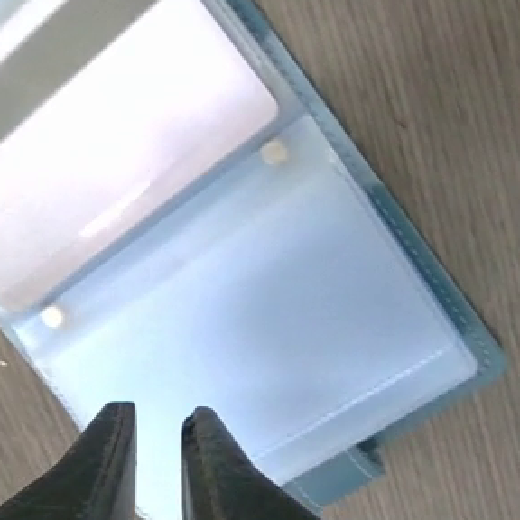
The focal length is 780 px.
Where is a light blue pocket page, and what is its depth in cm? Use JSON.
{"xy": [80, 118], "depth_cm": 17.7}
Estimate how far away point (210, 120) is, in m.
0.173
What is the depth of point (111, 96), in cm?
17.5
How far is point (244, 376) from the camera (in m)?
0.195
